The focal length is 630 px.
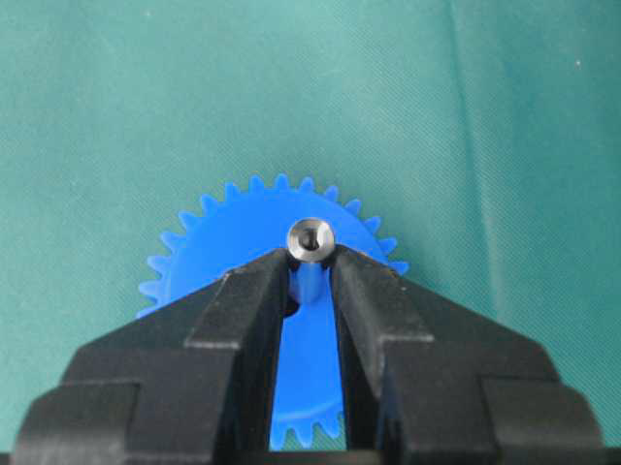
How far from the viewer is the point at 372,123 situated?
0.893ft

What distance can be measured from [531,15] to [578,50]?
0.089 ft

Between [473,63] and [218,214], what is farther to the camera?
[473,63]

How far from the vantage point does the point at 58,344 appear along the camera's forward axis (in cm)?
23.8

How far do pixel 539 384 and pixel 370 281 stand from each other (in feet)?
0.146

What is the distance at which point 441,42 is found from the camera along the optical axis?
0.284 meters

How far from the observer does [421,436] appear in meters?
0.072

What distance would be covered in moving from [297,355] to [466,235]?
0.325 ft

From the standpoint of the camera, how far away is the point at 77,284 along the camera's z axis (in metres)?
0.245

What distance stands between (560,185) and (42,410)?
246 mm

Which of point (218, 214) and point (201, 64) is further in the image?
point (201, 64)

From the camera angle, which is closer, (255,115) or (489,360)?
(489,360)

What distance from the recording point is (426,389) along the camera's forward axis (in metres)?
0.079

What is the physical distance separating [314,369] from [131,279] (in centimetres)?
8.8

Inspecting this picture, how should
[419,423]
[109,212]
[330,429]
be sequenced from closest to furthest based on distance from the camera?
1. [419,423]
2. [330,429]
3. [109,212]

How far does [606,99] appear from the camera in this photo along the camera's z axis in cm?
28.3

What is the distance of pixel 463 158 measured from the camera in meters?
0.271

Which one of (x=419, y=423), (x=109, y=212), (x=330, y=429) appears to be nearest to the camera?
(x=419, y=423)

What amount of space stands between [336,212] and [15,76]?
0.154m

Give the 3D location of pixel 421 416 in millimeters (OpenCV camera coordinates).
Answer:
(14, 21, 75)

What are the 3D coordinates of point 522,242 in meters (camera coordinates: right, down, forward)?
(0.090, 0.000, 0.263)

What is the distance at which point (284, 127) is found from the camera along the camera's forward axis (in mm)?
269

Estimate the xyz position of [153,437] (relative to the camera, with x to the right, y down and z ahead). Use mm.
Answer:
(-17, 22, 70)
